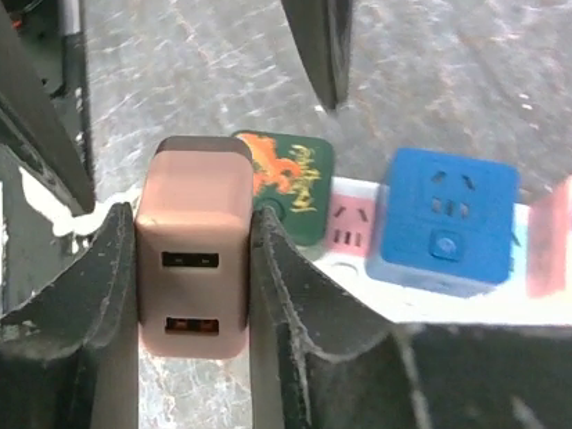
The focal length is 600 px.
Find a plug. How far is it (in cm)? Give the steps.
Position in the image: (443, 238)
Opposite edges: (378, 213), (512, 234)
Span in pixels = sqrt((512 - 378)^2 + (234 - 213)^2) = 136 px
Actual span: about 6.1 cm
Distance = focal length * actual span / span in pixels = 600 * 6.1 / 136 = 26.9 cm
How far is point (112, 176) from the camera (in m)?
0.41
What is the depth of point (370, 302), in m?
0.33
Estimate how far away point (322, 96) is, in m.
0.17
